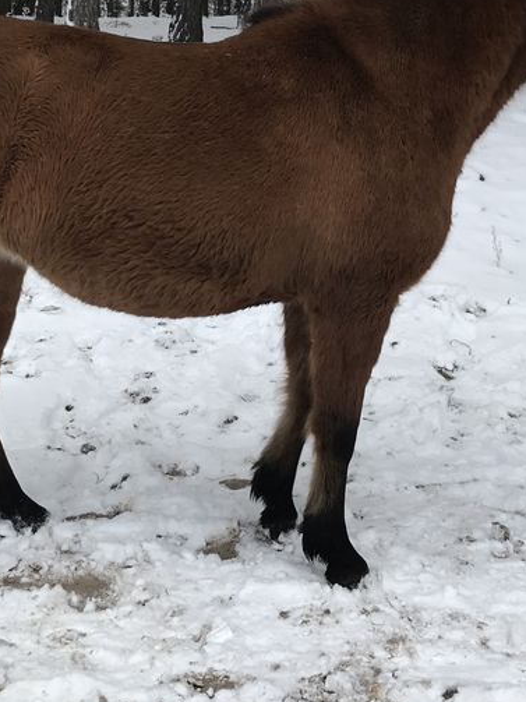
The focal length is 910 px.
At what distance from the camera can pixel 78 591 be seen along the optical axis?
3.03 metres

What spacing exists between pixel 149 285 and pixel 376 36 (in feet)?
3.92

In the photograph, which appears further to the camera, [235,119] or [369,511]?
[369,511]

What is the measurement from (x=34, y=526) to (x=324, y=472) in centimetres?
109

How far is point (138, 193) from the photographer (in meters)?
2.90

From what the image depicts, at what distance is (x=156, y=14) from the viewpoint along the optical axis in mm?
24374

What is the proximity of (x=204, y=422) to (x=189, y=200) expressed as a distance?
5.67ft

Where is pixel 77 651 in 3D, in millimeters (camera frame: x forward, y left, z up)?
(2677, 537, -860)

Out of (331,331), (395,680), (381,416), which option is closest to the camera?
(395,680)

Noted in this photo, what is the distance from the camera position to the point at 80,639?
2735 mm

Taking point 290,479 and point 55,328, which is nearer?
point 290,479

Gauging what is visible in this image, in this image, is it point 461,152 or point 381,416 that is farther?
point 381,416

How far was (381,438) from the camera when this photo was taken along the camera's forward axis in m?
4.41

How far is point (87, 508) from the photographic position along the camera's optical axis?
11.8 feet

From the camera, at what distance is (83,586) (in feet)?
10.0

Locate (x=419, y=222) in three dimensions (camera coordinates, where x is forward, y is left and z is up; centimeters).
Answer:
(314, -54, 45)

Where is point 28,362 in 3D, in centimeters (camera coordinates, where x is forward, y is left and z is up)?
(477, 124, -6)

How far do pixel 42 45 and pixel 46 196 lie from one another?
1.66 feet

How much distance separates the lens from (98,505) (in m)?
3.62

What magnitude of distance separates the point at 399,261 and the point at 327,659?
131cm

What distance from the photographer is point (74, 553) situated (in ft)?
10.6

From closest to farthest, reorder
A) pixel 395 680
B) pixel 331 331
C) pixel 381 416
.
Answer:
pixel 395 680 → pixel 331 331 → pixel 381 416

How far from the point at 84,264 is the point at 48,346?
6.84 ft
